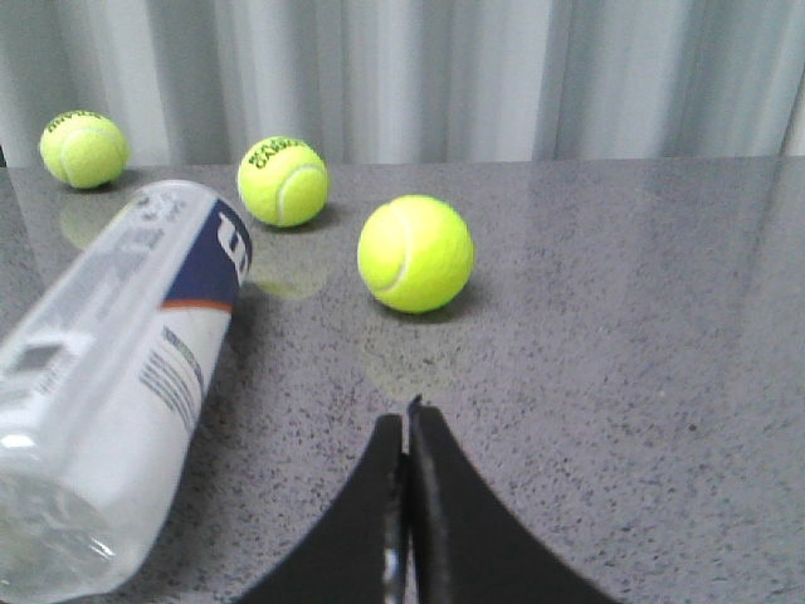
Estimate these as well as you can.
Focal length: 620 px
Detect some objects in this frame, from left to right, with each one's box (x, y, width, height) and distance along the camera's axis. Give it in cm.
1. white and blue bottle: [0, 181, 252, 423]; 19.6 cm
2. yellow tennis ball: [39, 111, 91, 78]; 52.0 cm
3. yellow tennis ball: [238, 136, 92, 90]; 44.4 cm
4. yellow tennis ball: [357, 195, 117, 118]; 33.1 cm

